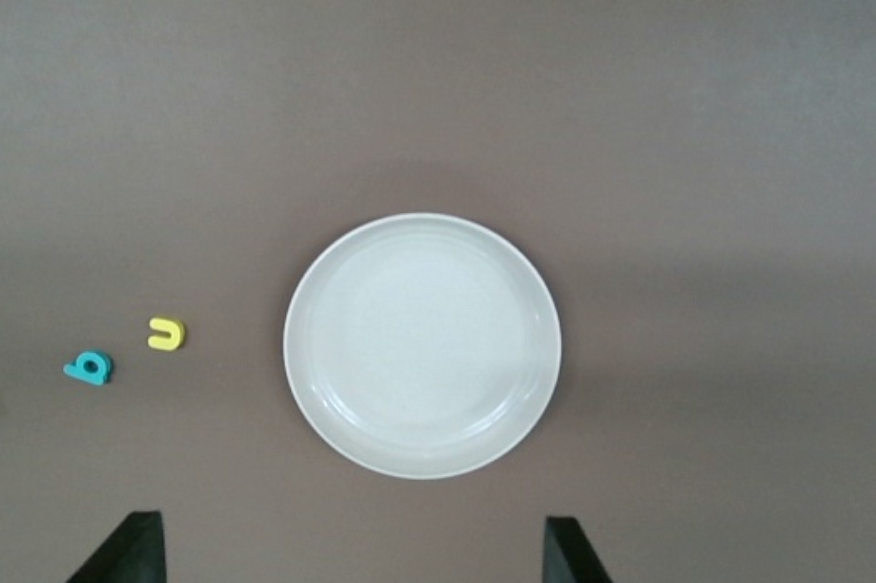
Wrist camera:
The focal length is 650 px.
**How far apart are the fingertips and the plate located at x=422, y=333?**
Around 31.8 cm to the plate located at x=422, y=333.

